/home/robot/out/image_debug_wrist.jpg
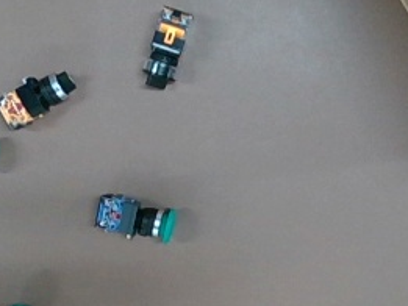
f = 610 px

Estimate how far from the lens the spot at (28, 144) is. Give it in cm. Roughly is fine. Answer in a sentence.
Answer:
The distance from the camera to the spot at (28, 144) is 63 cm.
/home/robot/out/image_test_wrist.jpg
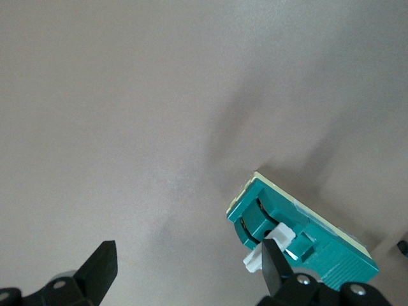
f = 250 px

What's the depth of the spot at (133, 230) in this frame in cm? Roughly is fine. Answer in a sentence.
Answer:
Measured from the camera, the spot at (133, 230) is 26 cm away.
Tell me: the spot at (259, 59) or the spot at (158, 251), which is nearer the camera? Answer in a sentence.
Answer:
Comparing how far the spot at (259, 59) and the spot at (158, 251) are from the camera, the nearer is the spot at (259, 59).
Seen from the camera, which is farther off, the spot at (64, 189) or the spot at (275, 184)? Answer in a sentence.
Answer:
Measured from the camera, the farther of the spot at (64, 189) and the spot at (275, 184) is the spot at (64, 189).
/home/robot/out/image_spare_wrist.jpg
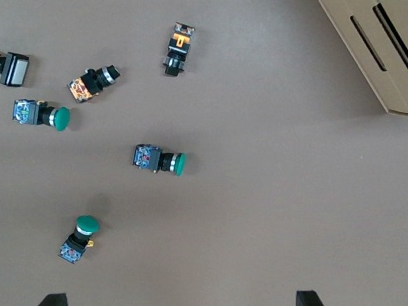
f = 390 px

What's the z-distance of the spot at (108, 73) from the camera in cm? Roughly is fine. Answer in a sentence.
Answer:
The depth of the spot at (108, 73) is 59 cm.
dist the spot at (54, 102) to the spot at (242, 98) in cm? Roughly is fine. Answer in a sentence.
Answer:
The vector from the spot at (54, 102) to the spot at (242, 98) has a length of 30 cm.
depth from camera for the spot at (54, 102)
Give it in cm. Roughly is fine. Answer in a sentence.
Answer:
The depth of the spot at (54, 102) is 62 cm.
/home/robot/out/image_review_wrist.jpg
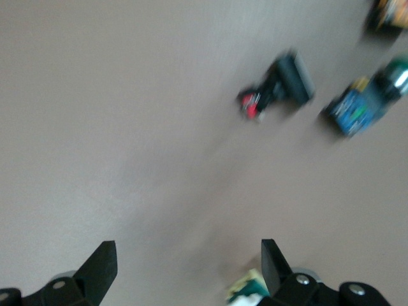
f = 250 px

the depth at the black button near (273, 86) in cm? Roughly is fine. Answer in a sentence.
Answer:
Along the camera's viewing axis, the black button near (273, 86) is 23 cm out.
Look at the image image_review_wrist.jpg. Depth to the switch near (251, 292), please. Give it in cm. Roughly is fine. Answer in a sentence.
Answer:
From the lens, the switch near (251, 292) is about 27 cm away.
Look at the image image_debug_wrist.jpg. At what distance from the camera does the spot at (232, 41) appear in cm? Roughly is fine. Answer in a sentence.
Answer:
Along the camera's viewing axis, the spot at (232, 41) is 62 cm out.
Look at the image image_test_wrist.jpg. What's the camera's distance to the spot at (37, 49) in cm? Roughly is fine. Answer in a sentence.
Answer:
The picture puts the spot at (37, 49) at a depth of 24 cm.
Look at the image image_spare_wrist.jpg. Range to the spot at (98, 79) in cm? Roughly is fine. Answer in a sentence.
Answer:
The spot at (98, 79) is at a depth of 59 cm.
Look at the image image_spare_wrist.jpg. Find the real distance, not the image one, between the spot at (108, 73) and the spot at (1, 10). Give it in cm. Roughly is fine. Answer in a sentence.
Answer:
Between the spot at (108, 73) and the spot at (1, 10), the distance is 19 cm.
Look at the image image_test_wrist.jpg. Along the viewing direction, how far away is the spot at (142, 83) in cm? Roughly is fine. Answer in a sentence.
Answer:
The distance between the lens and the spot at (142, 83) is 22 cm.
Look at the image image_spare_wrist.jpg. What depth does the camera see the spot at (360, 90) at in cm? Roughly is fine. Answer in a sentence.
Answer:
The spot at (360, 90) appears at a camera distance of 61 cm.
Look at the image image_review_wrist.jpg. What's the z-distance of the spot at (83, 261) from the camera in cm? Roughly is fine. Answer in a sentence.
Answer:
The picture puts the spot at (83, 261) at a depth of 30 cm.
